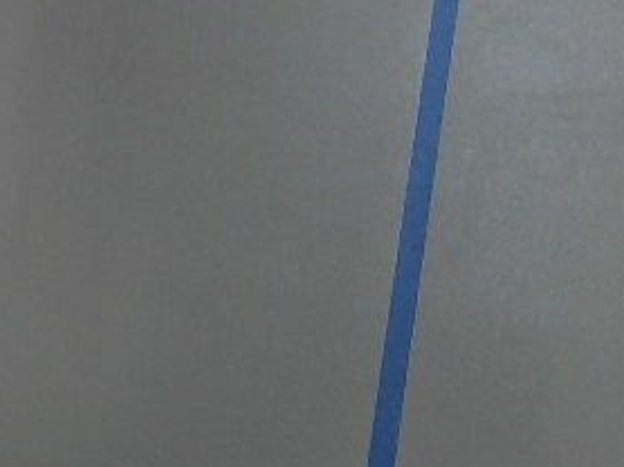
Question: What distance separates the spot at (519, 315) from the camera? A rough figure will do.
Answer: around 16 in

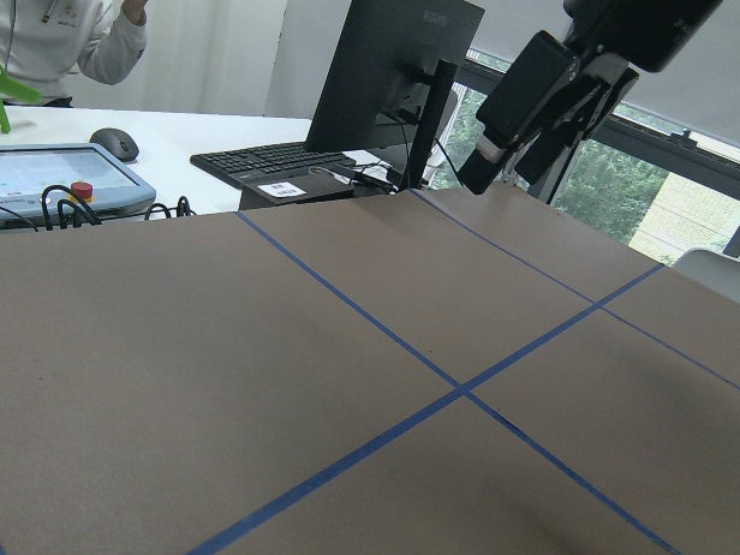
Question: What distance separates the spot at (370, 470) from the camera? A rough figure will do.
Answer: around 17 in

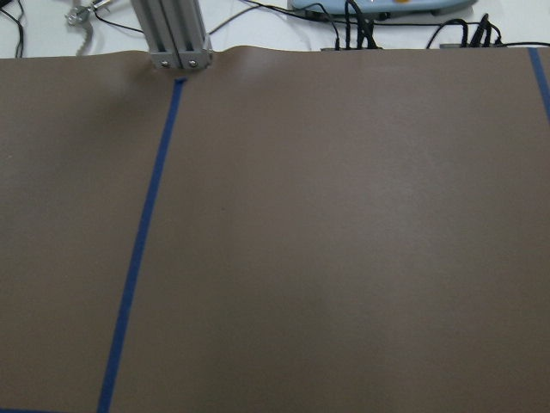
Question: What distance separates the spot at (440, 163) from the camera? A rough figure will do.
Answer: around 15 in

